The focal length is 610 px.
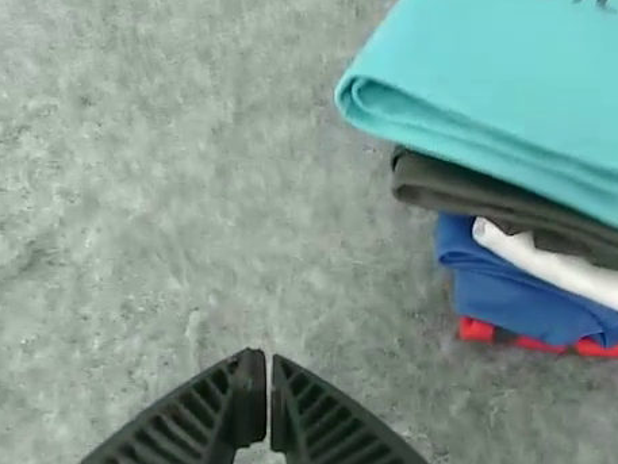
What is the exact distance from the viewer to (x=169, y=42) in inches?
10.82

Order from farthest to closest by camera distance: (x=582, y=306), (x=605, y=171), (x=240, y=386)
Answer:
(x=582, y=306), (x=605, y=171), (x=240, y=386)

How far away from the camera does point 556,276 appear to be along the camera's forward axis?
0.619 feet

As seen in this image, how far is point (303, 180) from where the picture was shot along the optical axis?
0.806ft

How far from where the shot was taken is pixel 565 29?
181mm

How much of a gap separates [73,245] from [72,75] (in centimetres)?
8.1

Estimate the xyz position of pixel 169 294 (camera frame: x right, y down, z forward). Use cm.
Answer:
(-5.2, 2.3, 22.7)

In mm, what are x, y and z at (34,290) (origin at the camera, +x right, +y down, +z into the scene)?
(-103, 22, 229)

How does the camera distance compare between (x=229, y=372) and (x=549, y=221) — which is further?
(x=549, y=221)

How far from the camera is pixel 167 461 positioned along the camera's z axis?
95 millimetres

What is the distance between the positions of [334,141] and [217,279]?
7.5 cm

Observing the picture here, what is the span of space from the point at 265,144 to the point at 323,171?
27mm

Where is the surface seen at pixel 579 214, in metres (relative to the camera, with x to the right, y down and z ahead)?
(0.072, -0.005, 0.164)

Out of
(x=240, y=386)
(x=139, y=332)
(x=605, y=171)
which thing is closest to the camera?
(x=240, y=386)

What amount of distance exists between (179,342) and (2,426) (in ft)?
0.217

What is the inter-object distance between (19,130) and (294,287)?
0.441 ft

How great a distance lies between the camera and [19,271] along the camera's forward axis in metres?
0.232

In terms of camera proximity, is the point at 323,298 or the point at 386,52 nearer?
the point at 386,52

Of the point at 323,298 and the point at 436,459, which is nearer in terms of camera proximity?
the point at 436,459

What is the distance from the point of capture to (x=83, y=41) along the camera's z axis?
27.6 cm

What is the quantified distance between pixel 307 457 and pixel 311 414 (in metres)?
0.013

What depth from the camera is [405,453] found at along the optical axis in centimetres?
9.7

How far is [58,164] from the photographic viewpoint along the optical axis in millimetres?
251
